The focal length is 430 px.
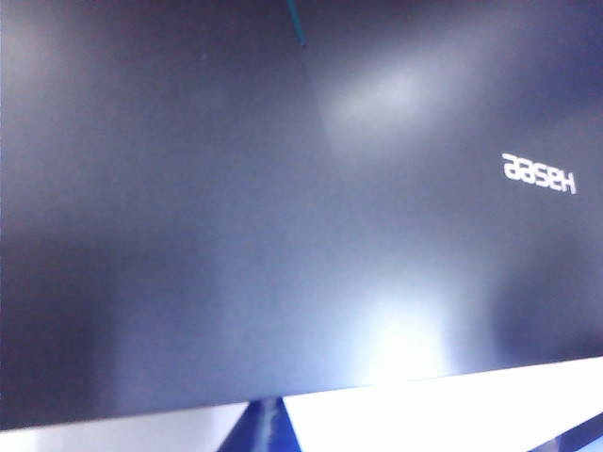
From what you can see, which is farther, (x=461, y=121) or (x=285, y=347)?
(x=461, y=121)

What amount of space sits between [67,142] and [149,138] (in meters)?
0.016

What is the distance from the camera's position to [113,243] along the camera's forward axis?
0.283 feet

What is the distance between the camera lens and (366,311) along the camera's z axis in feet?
0.366

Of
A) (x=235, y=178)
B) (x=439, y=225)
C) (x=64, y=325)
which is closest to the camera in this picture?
(x=64, y=325)

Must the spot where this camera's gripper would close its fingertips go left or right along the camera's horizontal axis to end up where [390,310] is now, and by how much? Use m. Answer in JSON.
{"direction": "right", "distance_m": 0.031}

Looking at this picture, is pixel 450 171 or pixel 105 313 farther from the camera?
pixel 450 171

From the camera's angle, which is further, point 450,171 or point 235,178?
point 450,171

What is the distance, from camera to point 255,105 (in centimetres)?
10.9

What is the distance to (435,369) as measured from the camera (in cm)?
11.9

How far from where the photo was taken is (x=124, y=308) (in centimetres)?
8.4

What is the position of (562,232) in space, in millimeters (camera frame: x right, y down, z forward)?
(98, 2, 166)

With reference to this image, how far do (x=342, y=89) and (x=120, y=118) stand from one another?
0.062 metres

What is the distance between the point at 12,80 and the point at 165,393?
6.8 centimetres

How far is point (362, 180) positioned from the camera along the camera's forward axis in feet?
0.397

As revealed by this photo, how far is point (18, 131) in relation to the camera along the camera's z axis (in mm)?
83

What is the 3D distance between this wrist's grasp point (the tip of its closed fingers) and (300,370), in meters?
0.009

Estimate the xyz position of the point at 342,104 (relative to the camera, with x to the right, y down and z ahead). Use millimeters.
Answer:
(9, -36, 123)

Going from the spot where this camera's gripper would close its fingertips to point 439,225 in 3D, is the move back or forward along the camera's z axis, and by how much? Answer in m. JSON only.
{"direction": "forward", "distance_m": 0.037}

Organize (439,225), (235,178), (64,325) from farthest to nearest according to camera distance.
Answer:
1. (439,225)
2. (235,178)
3. (64,325)

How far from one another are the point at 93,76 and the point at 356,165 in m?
0.068

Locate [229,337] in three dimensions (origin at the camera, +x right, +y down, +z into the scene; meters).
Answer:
(-0.017, 0.024, 0.093)

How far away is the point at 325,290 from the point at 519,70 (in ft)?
0.442

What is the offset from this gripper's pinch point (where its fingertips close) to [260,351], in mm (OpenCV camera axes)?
(-2, -10, 0)

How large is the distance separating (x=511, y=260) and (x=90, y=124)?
0.132 m

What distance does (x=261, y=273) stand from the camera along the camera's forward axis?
100 millimetres

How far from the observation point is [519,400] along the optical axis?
0.219 metres
